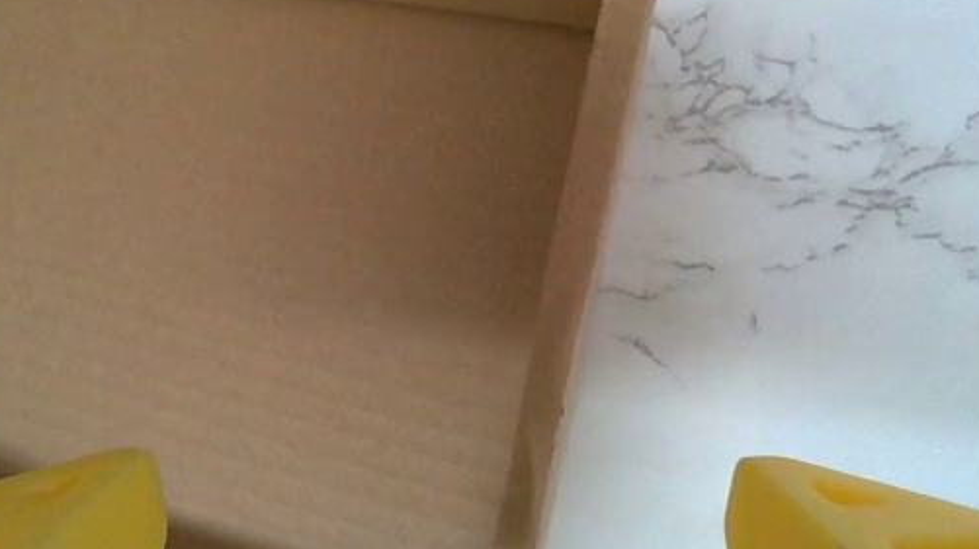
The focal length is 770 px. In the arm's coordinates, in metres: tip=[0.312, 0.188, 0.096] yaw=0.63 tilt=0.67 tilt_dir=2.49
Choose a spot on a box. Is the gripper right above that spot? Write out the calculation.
Box: pixel (231, 34)
Spot straight below the gripper: (531, 432)
Gap right in the image: about -0.077 m
Gap up in the image: about 0.101 m
Image right, in the arm's axes = (cos(yaw), sin(yaw)) = (cos(0.63), sin(0.63)) = (0.808, 0.589)
Image up, in the arm's axes = (-sin(yaw), cos(yaw)) = (-0.589, 0.808)
Move = gap right * image right + gap up * image up = -0.077 * (0.808, 0.589) + 0.101 * (-0.589, 0.808) = (-0.122, 0.036) m
Target = tip + move = (0.312, 0.188) + (-0.122, 0.036) = (0.190, 0.224) m
Distance to move = sqrt((-0.122)^2 + 0.036^2) = 0.127 m
Lined up (within 0.02 m)? 0.127 >= 0.02, so no
